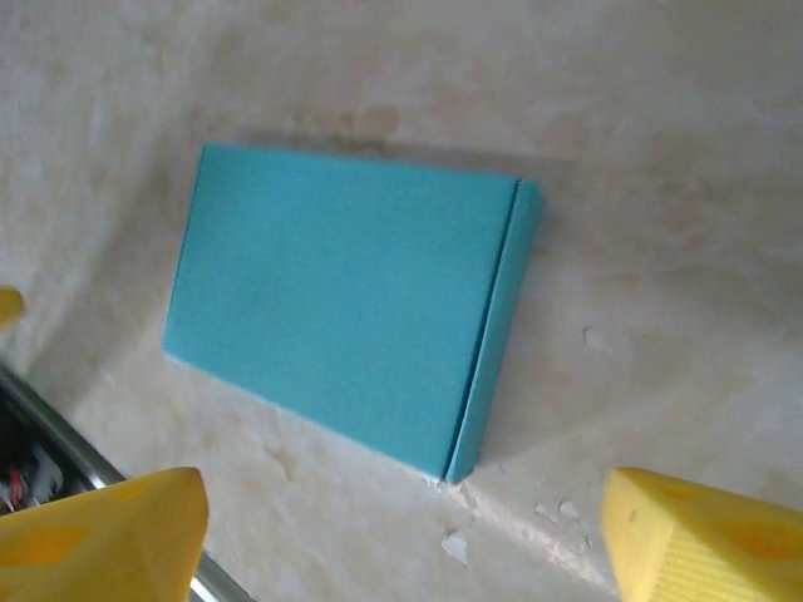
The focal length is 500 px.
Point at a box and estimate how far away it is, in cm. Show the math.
Location: (346, 287)
Opposite edges: (315, 422), (375, 160)
Span in the image = sqrt((375 - 315)^2 + (422 - 160)^2) = 269 px
Physical span ≈ 12.6 cm
Depth = focal length * physical span / span in the image = 500 * 12.6 / 269 = 23.4 cm
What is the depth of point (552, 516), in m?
0.21
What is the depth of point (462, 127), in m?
0.24
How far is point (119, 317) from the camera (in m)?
0.37
